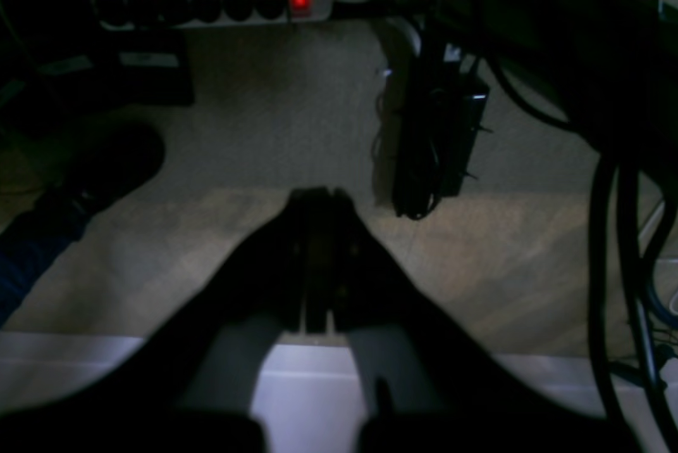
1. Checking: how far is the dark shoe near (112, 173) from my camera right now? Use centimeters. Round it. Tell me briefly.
Along the camera's viewing axis, the dark shoe near (112, 173) is 74 centimeters out.
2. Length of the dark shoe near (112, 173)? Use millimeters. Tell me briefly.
Measured end to end, the dark shoe near (112, 173) is approximately 229 millimeters.
